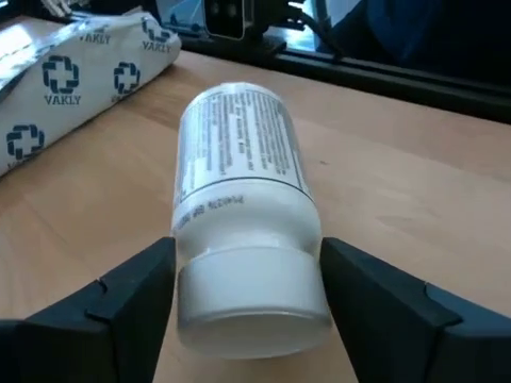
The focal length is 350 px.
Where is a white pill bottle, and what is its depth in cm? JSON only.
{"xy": [244, 213], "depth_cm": 9.6}
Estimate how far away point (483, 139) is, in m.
0.17
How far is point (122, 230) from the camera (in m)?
0.17
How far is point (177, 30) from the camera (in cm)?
33.0
